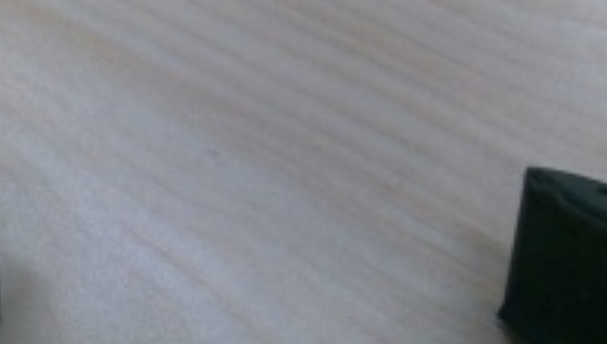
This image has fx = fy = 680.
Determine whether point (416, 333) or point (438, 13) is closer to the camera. point (416, 333)
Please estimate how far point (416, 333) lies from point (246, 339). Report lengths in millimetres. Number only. 25
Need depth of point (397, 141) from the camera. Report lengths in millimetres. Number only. 121
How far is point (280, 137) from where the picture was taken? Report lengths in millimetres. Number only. 118
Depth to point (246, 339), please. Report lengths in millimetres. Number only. 100
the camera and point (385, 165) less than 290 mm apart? Yes.
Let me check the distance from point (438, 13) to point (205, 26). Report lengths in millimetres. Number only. 45
